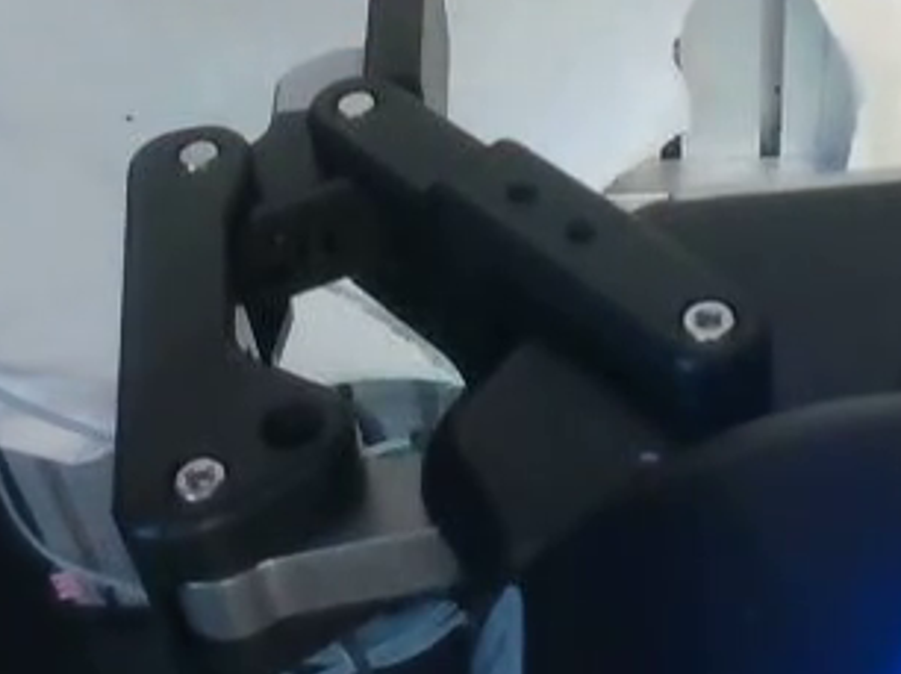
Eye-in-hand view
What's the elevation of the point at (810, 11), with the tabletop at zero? Approximately 0.0 inches.
